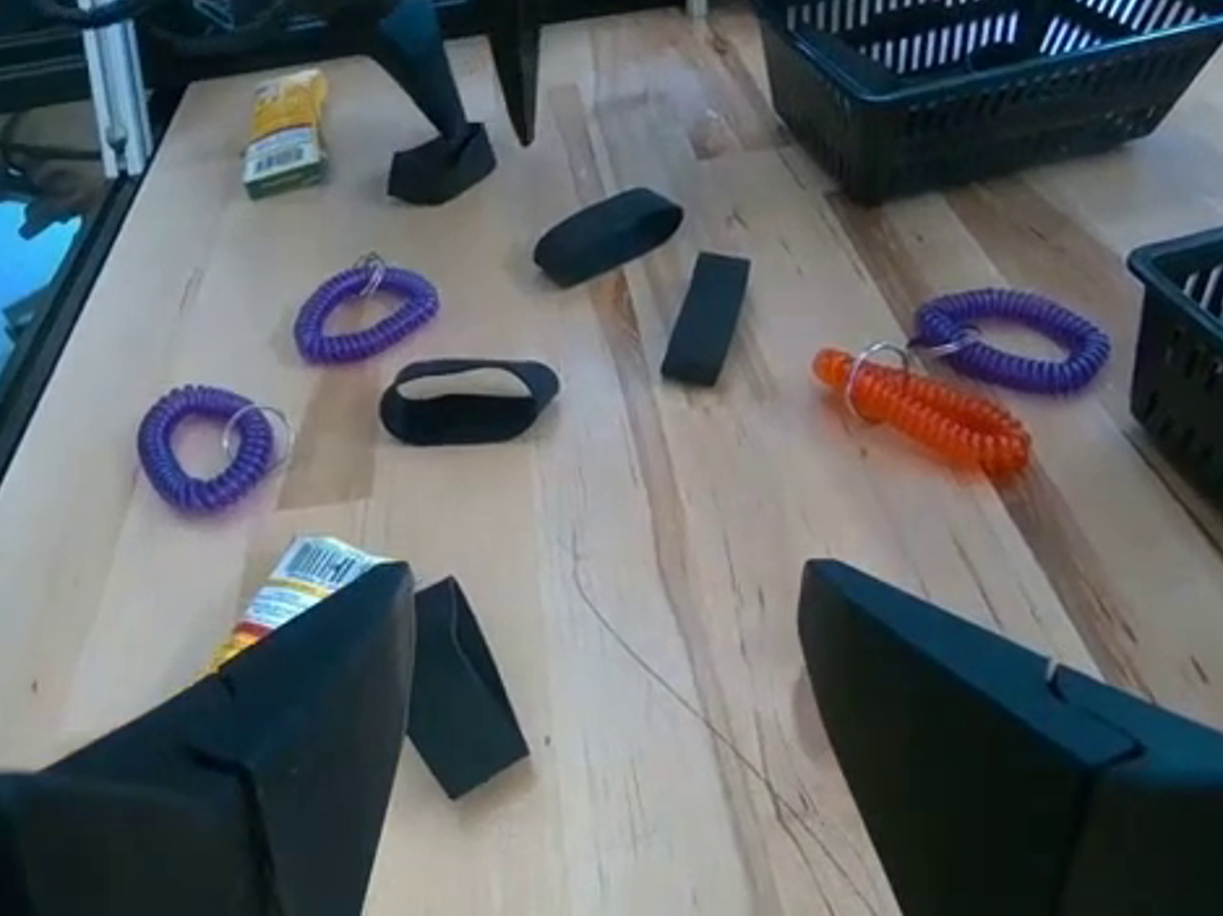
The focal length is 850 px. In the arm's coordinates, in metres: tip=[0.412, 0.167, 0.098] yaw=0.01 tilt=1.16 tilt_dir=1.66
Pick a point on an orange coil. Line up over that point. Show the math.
Orange coil: pixel (953, 421)
Where the gripper would land: (680, 870)
Offset right in the image ≈ 0.094 m
Offset up in the image ≈ 0.118 m
Image right, in the arm's axes = (cos(yaw), sin(yaw)) = (cos(0.01), sin(0.01)) = (1.000, 0.010)
Image up, in the arm's axes = (-sin(yaw), cos(yaw)) = (-0.010, 1.000)
Move = offset right * image right + offset up * image up = 0.094 * (1.000, 0.010) + 0.118 * (-0.010, 1.000) = (0.093, 0.119) m
Goal = tip + move = (0.412, 0.167) + (0.093, 0.119) = (0.505, 0.286) m
Distance to move = sqrt(0.093^2 + 0.119^2) = 0.151 m
Already lined up (within 0.02 m)? 0.151 >= 0.02, so no
